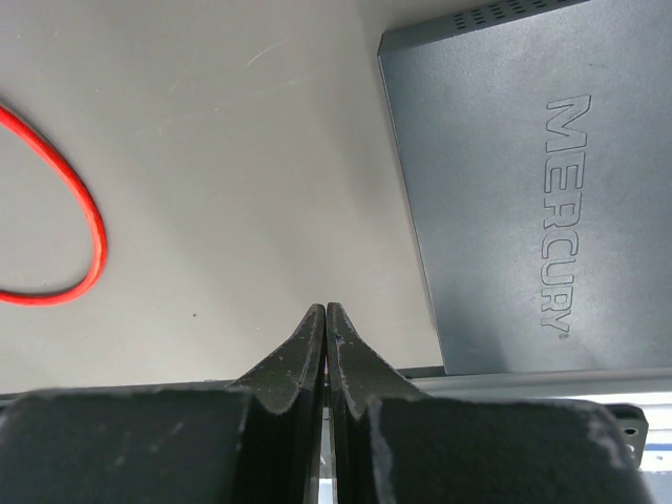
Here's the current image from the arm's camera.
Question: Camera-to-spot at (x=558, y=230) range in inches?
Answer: 5.6

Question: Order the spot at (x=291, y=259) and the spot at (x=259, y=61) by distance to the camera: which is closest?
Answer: spot at (x=259, y=61)

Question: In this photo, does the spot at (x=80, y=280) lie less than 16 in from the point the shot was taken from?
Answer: Yes.

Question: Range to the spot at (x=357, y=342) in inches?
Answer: 4.1

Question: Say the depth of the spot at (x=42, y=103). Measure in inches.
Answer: 6.6

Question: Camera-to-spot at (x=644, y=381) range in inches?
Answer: 9.4

